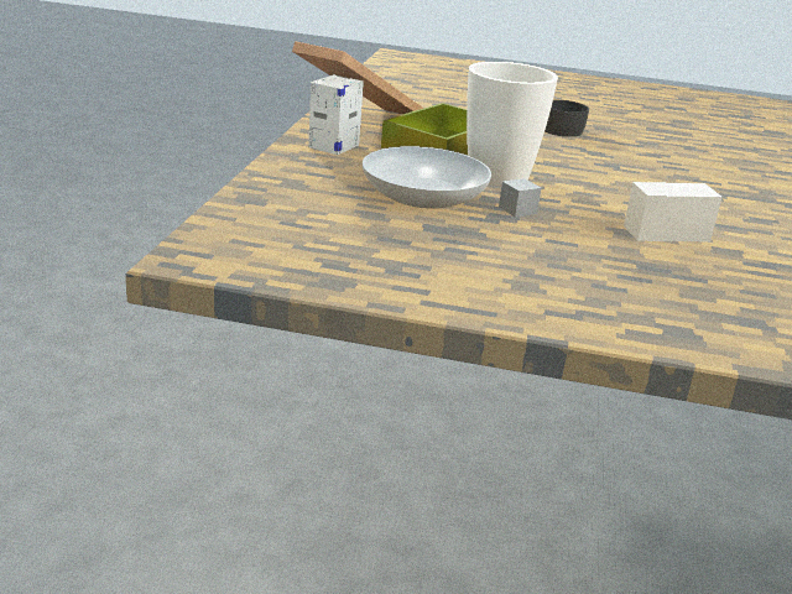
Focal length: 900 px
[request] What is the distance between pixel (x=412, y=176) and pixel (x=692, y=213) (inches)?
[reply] 11.6
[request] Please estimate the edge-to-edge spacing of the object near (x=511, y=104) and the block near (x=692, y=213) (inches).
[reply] 5.1
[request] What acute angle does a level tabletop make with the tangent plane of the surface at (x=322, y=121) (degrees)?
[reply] 90
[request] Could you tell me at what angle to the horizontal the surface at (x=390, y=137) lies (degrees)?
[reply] 90
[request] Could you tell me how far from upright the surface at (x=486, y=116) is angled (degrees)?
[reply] 6
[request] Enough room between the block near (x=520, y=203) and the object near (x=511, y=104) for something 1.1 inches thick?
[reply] yes
